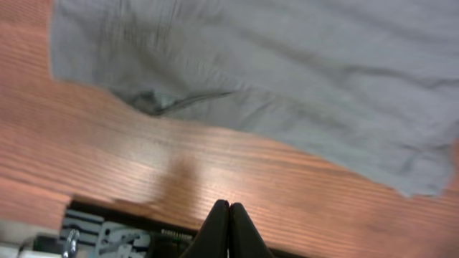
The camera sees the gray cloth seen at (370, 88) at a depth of 30.4 cm.
